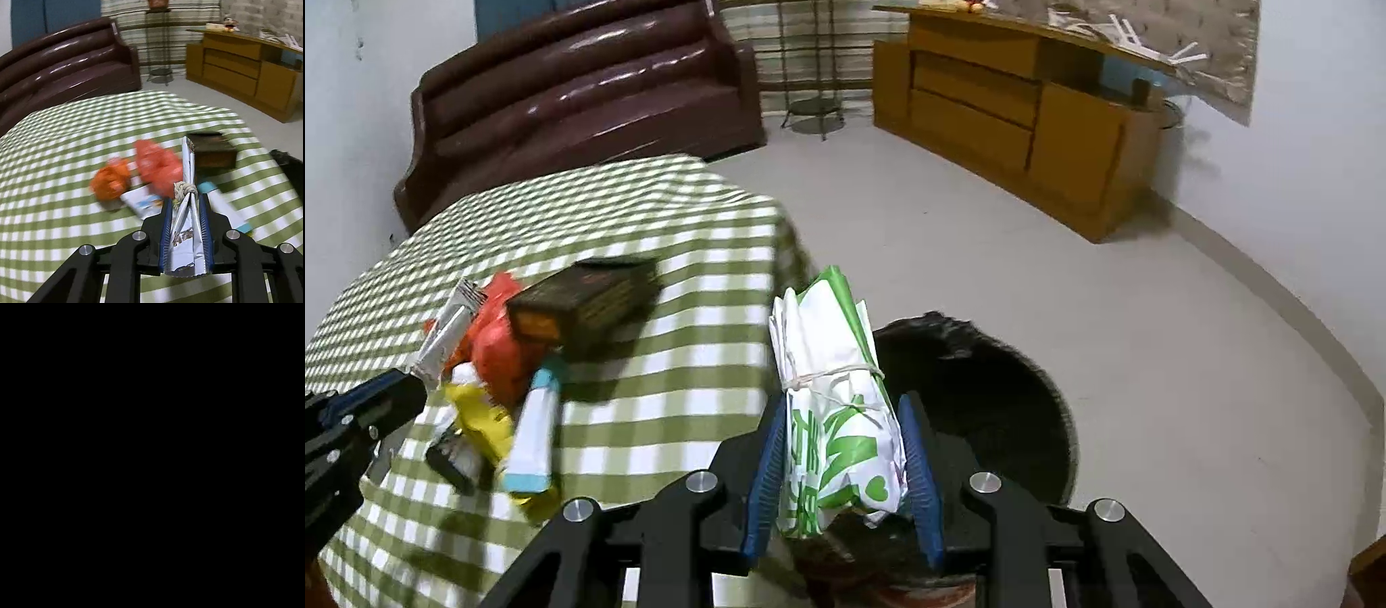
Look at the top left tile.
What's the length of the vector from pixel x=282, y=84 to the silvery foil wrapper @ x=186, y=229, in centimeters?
143.4 centimeters
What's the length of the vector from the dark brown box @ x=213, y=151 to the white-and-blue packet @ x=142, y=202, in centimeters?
8.7 centimeters
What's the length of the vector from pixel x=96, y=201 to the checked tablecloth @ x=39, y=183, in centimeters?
12.0 centimeters
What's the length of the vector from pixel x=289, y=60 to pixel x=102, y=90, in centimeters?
186.4 centimeters
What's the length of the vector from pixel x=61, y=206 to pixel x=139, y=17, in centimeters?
226.9 centimeters
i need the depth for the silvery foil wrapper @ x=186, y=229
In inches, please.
3.5 inches
